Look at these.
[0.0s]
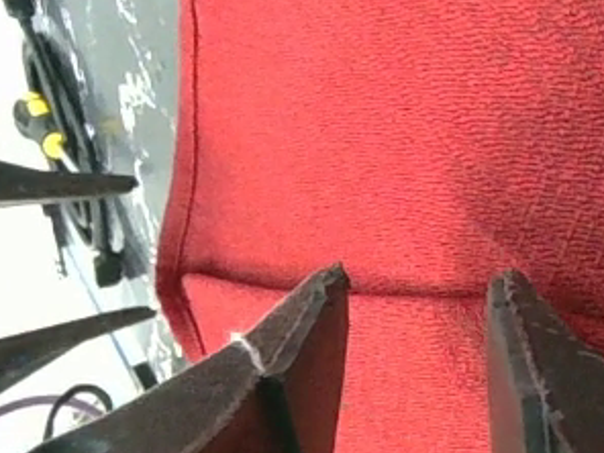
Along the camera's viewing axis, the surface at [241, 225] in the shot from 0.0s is 0.278 m out.
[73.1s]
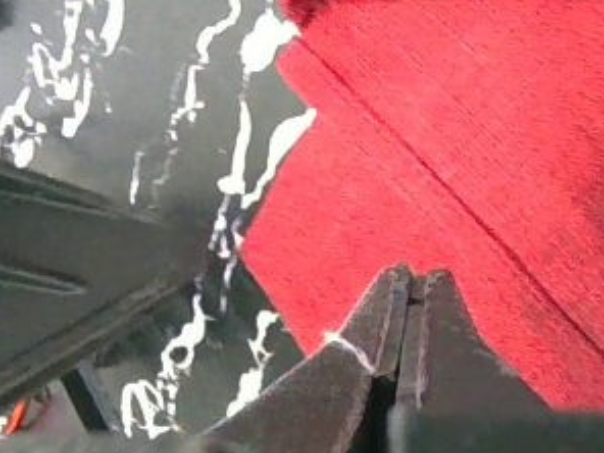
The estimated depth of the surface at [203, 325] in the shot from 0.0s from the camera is 0.327 m.
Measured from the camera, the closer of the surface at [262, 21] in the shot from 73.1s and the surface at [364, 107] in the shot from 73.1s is the surface at [364, 107] in the shot from 73.1s.
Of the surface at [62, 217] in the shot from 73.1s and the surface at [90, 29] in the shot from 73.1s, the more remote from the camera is the surface at [90, 29] in the shot from 73.1s.
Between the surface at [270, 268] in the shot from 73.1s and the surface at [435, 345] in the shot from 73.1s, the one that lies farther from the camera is the surface at [270, 268] in the shot from 73.1s.
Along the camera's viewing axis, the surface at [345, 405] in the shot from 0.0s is 0.225 m out.
